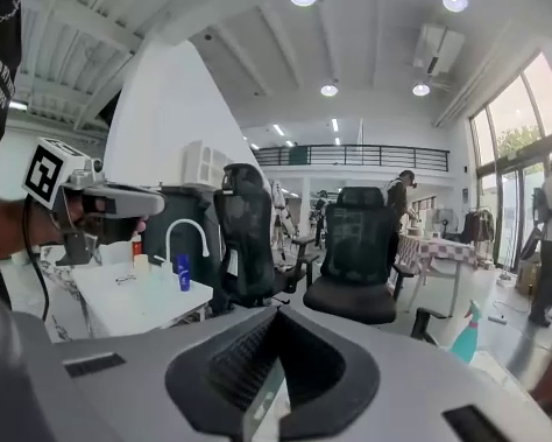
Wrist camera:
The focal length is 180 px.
Input: In this picture, how far from the camera is the spot at pixel (x=367, y=105)? No need to be exact. Use a full sentence.
Output: From where the picture was taken, the spot at pixel (x=367, y=105) is about 5.3 meters away.
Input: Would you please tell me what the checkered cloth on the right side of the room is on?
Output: On a table
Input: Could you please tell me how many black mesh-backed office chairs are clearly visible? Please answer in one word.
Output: Two
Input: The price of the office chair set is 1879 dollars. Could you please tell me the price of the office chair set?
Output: 1879 dollars
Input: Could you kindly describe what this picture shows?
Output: A wide-angle view from a gripper shows a bright, high-ceilinged room with office chairs, tables, people in the background, a balcony railing and large windows, while a hand on the left holds a device with a black-and-white marker.
Input: How far away does the blue bottle near (x=182, y=271) sit from the point where this was shot? No need to be exact. Use a full sentence.
Output: Relative to the camera, the blue bottle near (x=182, y=271) sits at a depth of 0.8 meters.
